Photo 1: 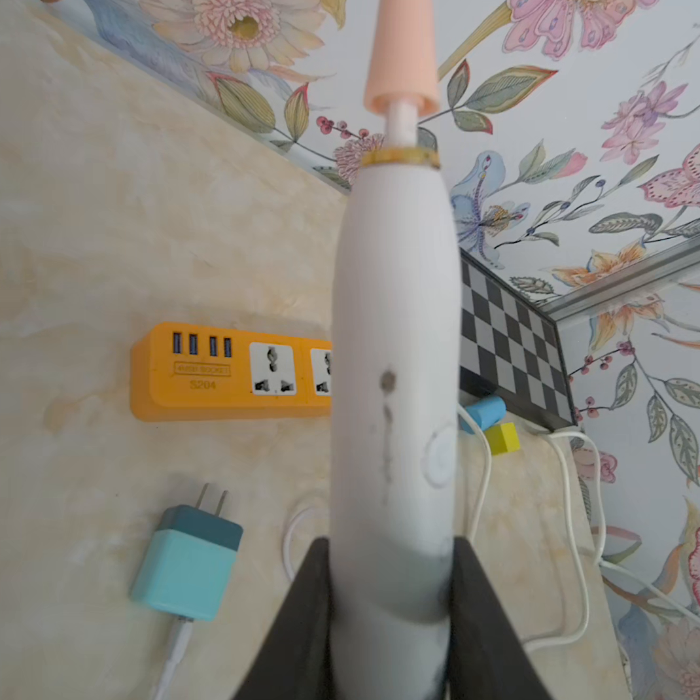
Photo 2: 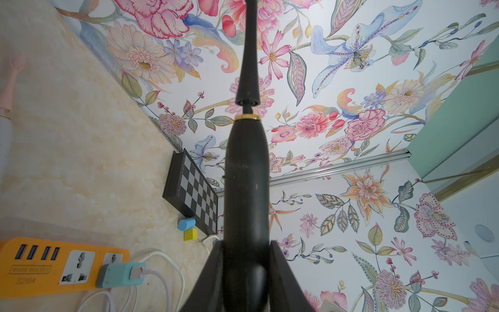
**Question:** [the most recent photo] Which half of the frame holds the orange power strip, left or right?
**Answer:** left

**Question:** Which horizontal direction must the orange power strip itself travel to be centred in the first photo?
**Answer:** right

